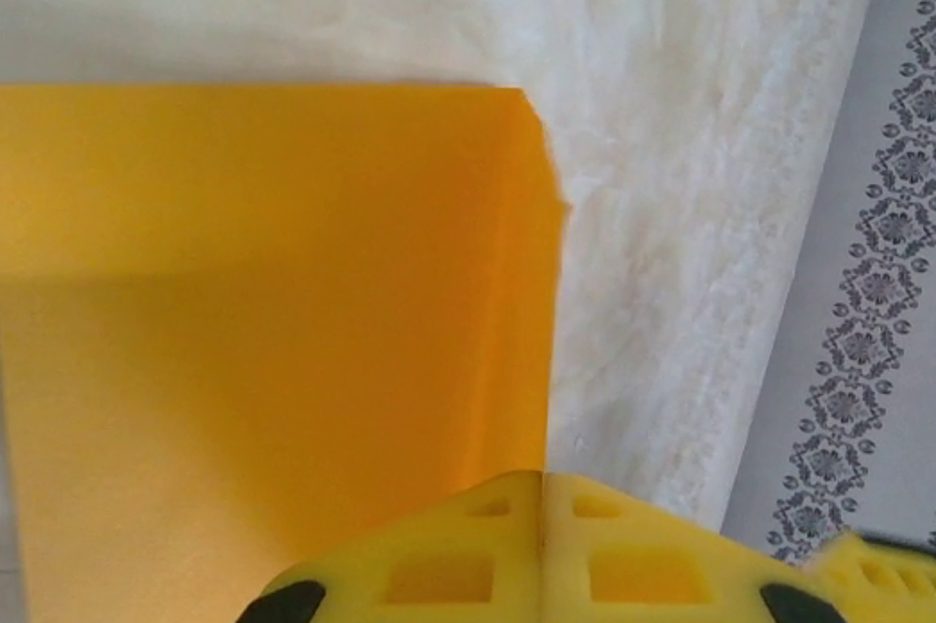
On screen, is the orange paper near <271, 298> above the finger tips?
yes
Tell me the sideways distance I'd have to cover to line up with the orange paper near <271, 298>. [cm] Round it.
4cm to the left
